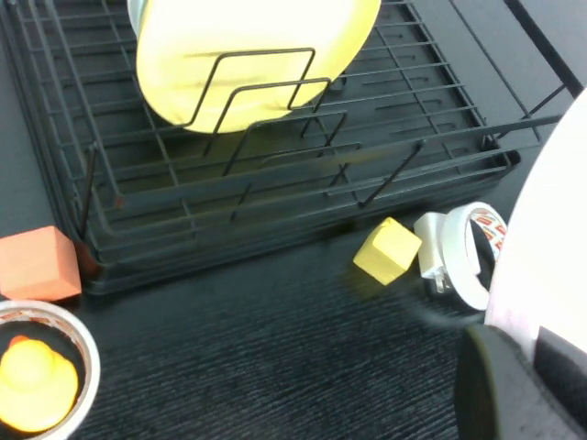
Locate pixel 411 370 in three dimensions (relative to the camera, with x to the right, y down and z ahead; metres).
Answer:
(0.098, 0.116, 0.449)

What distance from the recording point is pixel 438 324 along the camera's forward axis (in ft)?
1.580

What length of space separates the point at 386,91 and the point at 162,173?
0.281 meters

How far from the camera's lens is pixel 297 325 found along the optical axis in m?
0.433

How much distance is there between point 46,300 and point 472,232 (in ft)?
1.251

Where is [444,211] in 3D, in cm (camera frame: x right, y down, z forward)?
(15.2, -1.6, 54.9)

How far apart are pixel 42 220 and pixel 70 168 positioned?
1.67 inches

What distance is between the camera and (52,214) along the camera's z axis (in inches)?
15.96

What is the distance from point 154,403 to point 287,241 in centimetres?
16.6

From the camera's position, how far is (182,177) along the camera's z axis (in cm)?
45.3

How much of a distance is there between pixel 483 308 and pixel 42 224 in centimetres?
36.2

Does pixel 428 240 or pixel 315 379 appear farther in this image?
pixel 428 240

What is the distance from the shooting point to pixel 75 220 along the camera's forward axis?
0.387 metres

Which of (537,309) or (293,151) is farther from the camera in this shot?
(293,151)

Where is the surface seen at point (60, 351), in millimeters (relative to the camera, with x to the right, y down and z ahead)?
(-147, 80, 359)

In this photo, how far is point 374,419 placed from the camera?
41.7 centimetres

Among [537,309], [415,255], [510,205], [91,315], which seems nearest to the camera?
[537,309]

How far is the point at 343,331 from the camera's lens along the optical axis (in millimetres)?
446

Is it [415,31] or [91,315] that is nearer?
[91,315]

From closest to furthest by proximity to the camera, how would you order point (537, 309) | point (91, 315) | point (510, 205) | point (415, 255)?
point (537, 309) < point (91, 315) < point (415, 255) < point (510, 205)

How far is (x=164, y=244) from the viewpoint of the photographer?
0.407 meters

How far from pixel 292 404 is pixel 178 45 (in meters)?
0.272

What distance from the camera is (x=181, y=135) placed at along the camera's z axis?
0.469 metres
